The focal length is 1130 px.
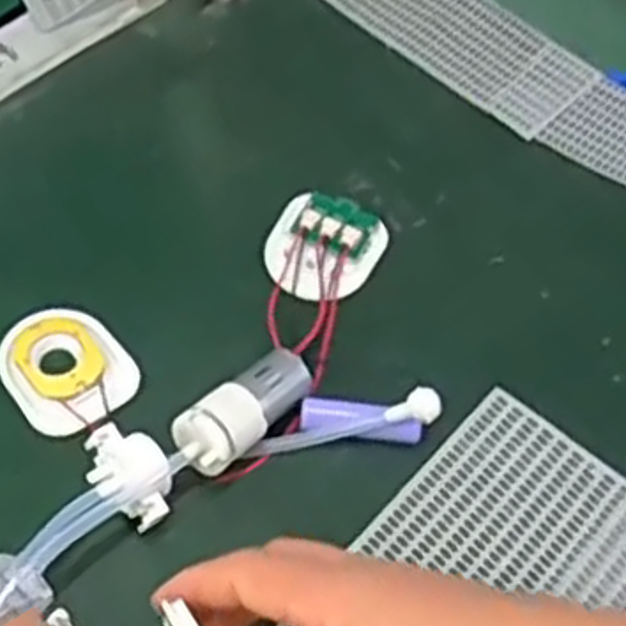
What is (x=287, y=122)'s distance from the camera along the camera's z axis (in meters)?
0.579

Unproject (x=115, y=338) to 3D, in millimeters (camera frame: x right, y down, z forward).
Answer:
(-85, 11, 485)

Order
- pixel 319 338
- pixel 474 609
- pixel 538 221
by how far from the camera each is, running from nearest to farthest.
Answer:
1. pixel 474 609
2. pixel 319 338
3. pixel 538 221

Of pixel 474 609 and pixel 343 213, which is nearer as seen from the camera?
pixel 474 609

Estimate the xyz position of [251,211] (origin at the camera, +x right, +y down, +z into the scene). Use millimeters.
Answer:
(-29, -49, 542)

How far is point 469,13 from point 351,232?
18.2 cm

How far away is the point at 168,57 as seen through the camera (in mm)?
598

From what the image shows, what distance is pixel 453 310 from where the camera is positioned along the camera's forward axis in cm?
51.8

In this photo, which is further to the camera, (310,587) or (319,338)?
(319,338)

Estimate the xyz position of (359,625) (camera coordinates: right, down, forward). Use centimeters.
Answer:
(1.3, 8.9, 32.4)

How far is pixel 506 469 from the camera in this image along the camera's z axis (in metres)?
0.473

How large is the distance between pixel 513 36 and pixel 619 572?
1.006ft

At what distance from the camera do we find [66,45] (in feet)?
1.905

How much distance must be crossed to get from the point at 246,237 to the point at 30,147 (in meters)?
0.118

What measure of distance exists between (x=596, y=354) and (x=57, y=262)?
0.808ft

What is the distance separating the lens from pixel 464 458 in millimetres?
474

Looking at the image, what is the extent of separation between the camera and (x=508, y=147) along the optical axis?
1.890ft

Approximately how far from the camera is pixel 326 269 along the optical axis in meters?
0.514

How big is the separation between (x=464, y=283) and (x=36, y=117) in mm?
226

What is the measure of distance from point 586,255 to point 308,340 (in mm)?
145

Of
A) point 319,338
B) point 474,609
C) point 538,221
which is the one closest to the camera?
point 474,609

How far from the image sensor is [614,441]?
477mm
